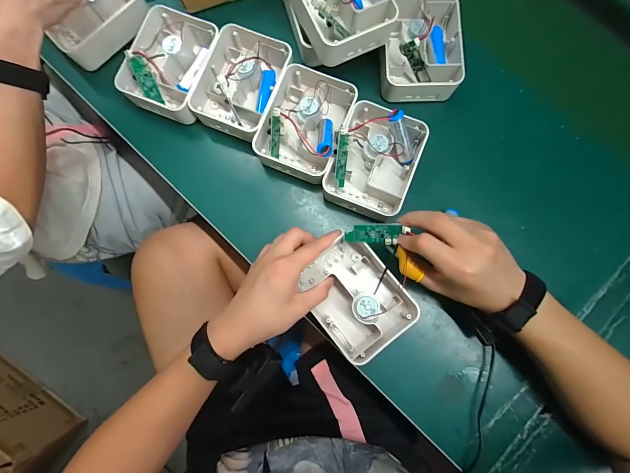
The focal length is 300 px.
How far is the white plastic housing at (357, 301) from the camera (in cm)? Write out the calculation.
Edges: (319, 255), (391, 342)
Actual size ≈ 13.5 cm
Size in the image = sqrt((391 - 319)^2 + (342 - 255)^2) = 113 px
Distance from the camera = focal length * actual size / size in the image = 300 * 13.5 / 113 = 35.8 cm
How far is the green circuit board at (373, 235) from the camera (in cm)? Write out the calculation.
Edges: (343, 233), (411, 233)
Actual size ≈ 7.4 cm
Size in the image = 411 - 343 = 68 px
Distance from the camera = focal length * actual size / size in the image = 300 * 7.4 / 68 = 32.6 cm
